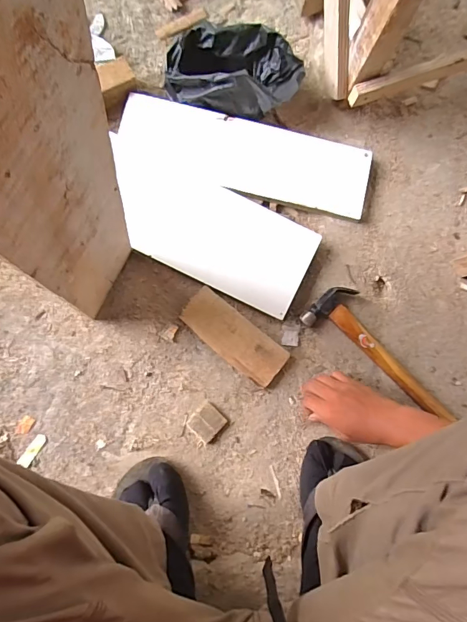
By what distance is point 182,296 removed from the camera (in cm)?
61.4

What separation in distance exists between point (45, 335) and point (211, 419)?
27.5 cm

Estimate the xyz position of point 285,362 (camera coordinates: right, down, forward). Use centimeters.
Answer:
(8.0, 7.8, 60.6)

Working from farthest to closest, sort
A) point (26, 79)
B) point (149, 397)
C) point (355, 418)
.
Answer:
point (149, 397)
point (355, 418)
point (26, 79)

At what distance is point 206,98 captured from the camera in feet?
2.055

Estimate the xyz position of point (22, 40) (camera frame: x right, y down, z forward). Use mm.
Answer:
(-88, -113, 167)

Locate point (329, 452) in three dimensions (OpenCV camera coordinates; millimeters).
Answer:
(139, 206, 577)

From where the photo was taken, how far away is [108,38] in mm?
685

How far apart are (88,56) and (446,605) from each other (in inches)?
14.73

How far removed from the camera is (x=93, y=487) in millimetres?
569

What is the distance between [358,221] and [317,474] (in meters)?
0.397

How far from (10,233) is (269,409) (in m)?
0.461

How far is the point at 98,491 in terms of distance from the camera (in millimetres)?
568

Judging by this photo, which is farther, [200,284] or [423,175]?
[423,175]

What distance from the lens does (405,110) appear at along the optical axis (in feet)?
2.271

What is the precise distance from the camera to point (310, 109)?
0.689 m

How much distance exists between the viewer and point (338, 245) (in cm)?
64.8

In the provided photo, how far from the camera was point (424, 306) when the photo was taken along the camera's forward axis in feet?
2.150

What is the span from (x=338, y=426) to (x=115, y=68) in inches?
24.88

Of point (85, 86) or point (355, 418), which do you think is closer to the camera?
point (85, 86)

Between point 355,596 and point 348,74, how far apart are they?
673mm

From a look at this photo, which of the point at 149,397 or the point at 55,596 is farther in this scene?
the point at 149,397

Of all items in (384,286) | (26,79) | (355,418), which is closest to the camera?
(26,79)
